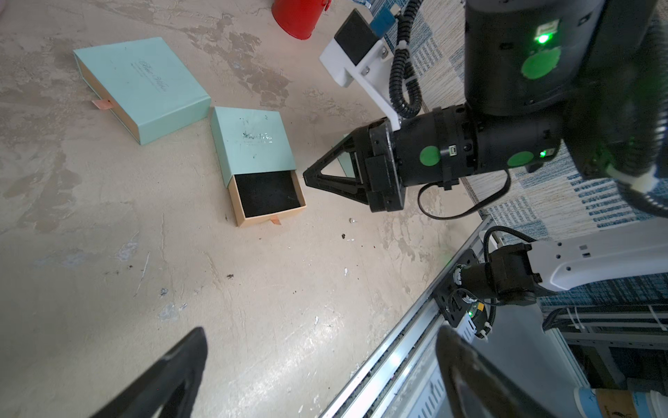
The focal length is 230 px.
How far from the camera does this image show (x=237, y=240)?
0.905 feet

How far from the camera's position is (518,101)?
13.5 centimetres

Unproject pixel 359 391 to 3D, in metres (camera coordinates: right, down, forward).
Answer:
(0.048, 0.228, 0.300)

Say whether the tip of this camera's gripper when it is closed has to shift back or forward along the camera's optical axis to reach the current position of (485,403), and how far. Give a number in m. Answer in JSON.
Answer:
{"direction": "back", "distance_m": 0.023}

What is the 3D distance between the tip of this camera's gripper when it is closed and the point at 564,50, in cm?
16.4

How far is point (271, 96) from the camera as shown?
38.7cm

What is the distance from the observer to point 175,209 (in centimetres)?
25.5

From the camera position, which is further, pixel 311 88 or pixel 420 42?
pixel 420 42

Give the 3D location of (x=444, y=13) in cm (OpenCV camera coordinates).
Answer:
(33.0, -47.8, 63.0)

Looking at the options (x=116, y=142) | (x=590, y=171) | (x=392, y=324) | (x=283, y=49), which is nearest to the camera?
(x=590, y=171)

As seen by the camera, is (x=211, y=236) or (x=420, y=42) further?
(x=420, y=42)

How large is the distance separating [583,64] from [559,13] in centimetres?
2.8

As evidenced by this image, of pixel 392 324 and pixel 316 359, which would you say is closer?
pixel 316 359

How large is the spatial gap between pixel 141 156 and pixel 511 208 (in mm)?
828

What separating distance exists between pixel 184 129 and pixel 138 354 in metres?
0.229

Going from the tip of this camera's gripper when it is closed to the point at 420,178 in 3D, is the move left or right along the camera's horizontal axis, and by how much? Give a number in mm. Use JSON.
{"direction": "right", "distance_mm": 81}

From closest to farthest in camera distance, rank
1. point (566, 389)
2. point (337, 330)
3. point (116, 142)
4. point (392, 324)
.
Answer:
point (116, 142)
point (337, 330)
point (392, 324)
point (566, 389)

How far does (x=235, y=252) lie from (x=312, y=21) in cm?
43.9

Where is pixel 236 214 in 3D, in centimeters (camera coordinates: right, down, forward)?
(-10.4, 1.4, 27.9)

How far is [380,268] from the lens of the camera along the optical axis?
385 millimetres

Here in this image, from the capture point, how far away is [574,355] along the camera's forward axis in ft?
2.081

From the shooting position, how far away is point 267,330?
262 millimetres

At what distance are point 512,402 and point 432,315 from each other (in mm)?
410

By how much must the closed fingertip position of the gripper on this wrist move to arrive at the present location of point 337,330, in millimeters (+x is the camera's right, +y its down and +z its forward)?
(19, 107, 213)

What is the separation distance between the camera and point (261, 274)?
278 millimetres

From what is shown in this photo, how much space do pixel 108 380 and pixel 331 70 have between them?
11.80 inches

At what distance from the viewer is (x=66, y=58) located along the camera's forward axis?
0.831 feet
